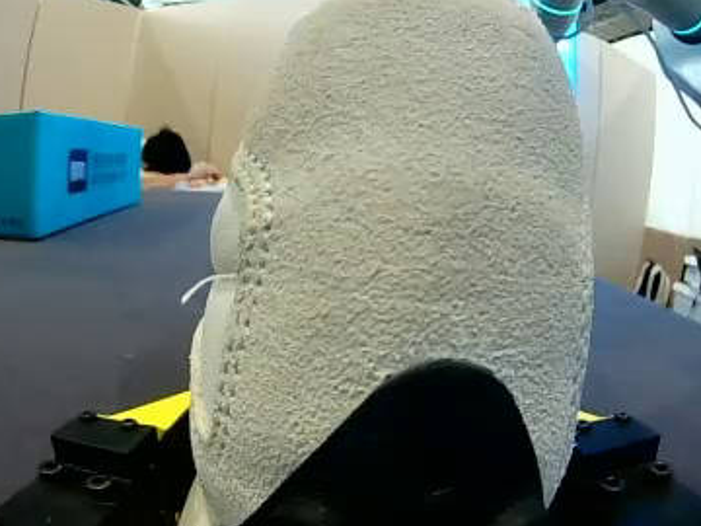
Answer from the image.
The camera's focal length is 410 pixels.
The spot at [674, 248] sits 216 centimetres from the camera.
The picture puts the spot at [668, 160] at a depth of 229 centimetres.
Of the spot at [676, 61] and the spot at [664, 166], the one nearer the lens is the spot at [676, 61].
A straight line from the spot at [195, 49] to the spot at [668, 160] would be 339 centimetres long.
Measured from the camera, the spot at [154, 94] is 232 centimetres away.
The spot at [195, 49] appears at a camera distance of 223 centimetres.
